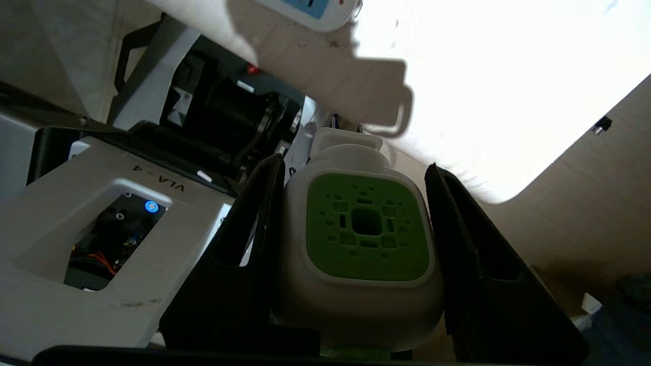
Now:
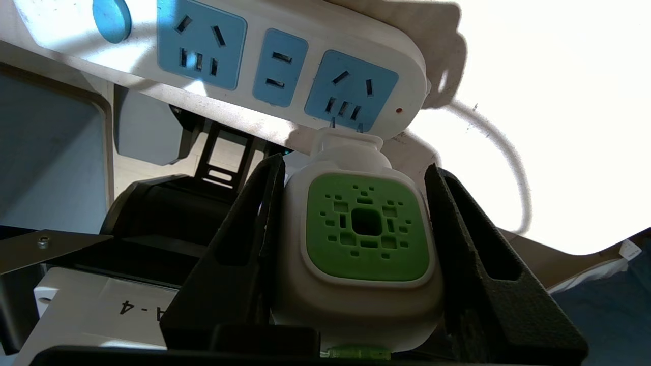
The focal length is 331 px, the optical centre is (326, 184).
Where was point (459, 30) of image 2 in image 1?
out of view
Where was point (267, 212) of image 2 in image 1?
on the gripper
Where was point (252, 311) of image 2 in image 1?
on the gripper
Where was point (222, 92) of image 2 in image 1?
out of view
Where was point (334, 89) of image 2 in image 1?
out of view
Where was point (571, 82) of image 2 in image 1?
[467, 19]
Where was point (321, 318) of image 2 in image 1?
on the gripper
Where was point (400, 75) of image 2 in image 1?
out of view
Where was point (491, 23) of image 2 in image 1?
out of view
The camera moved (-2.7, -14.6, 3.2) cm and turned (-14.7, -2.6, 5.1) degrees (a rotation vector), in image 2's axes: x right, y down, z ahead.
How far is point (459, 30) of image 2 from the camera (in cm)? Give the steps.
In image 1: out of view, so can't triangulate
Estimated depth: about 16.5 cm
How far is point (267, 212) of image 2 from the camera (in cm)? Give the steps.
In image 1: it moves with the camera, so can't triangulate
Estimated depth: about 8.9 cm
